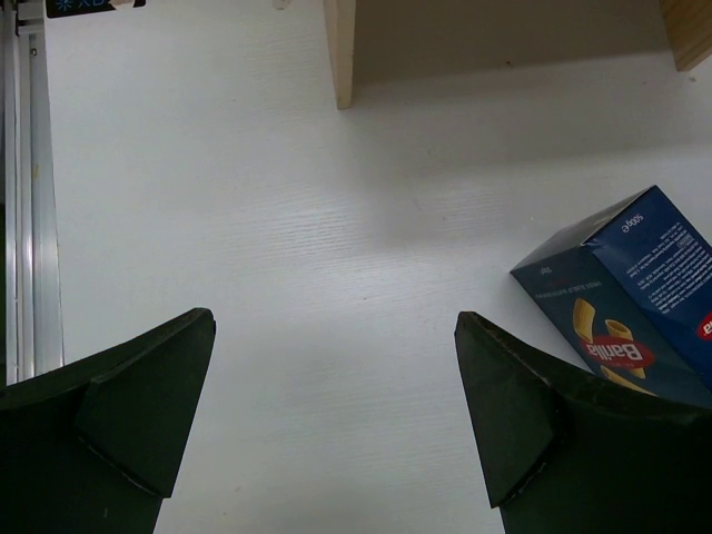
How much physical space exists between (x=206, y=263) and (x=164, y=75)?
218 mm

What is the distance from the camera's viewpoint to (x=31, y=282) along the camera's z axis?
457mm

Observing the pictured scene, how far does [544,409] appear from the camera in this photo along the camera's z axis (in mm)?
81

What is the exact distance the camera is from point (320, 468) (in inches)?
16.31

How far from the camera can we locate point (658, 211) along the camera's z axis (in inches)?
12.17

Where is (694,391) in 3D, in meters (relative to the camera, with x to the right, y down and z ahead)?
(0.246, 0.085, 0.307)

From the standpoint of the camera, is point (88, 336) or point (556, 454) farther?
point (88, 336)

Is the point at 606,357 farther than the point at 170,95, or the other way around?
the point at 170,95

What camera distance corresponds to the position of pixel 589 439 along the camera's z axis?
0.217ft

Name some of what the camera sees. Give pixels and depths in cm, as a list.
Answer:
- shelf leg (339, 50): 37.2 cm

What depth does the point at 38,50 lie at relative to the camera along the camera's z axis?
0.502 m

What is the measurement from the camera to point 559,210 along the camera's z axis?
455 mm

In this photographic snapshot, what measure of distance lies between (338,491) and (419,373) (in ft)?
0.444

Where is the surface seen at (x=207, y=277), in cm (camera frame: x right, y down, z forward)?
(-14.2, 0.6, 44.2)

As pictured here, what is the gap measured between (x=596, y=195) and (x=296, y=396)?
375 mm

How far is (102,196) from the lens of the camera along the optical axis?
454mm

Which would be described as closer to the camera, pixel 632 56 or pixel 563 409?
pixel 563 409

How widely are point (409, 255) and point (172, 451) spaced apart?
35.3 cm
